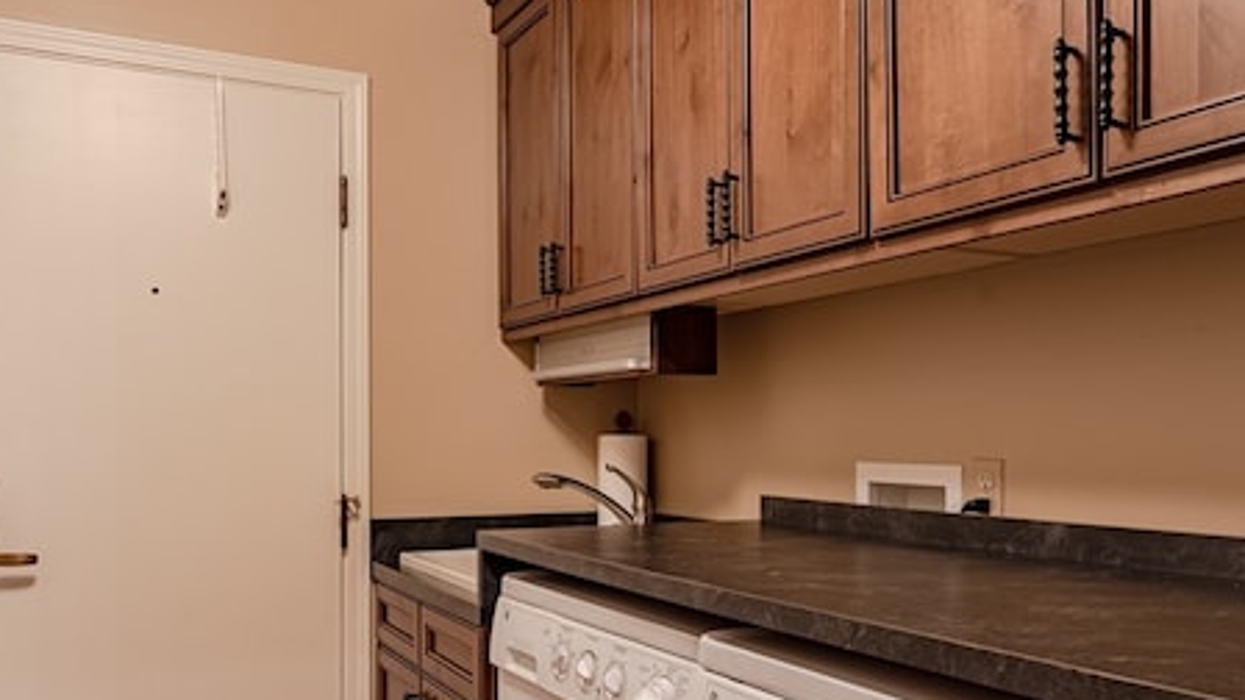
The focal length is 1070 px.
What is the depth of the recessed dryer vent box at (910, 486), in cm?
200.8
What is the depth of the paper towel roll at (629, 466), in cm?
279.5
